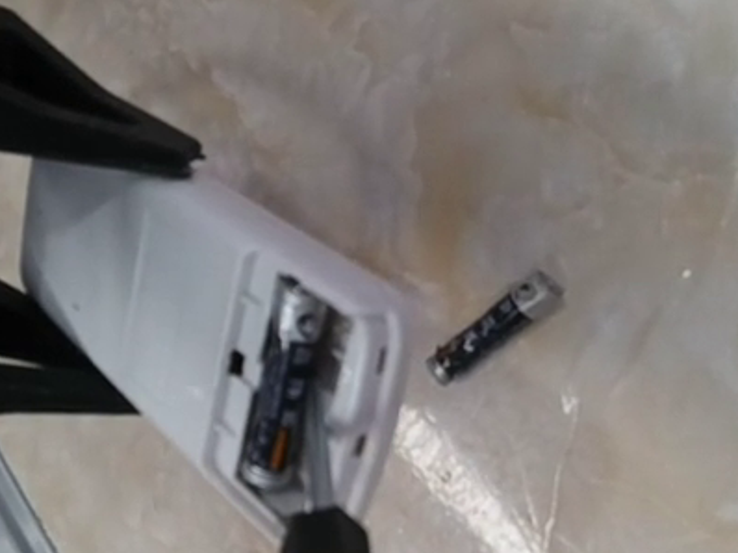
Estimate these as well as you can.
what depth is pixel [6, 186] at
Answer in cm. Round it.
41cm
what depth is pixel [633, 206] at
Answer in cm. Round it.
24cm
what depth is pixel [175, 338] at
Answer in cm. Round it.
20cm
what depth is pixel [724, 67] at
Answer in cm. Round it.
23cm
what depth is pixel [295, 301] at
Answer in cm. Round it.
17cm
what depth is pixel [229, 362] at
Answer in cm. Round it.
18cm
